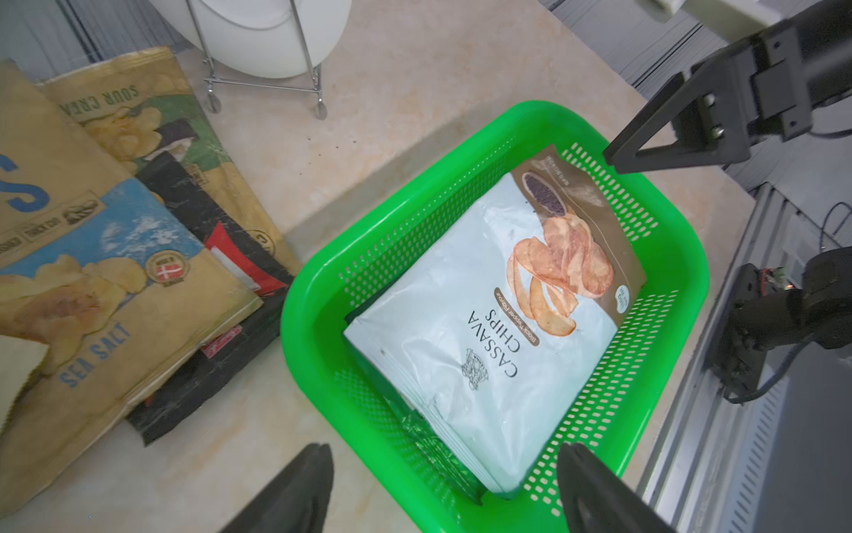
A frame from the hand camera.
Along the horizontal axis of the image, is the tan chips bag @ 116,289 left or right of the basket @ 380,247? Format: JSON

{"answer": "left"}

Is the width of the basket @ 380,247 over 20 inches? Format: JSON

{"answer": false}

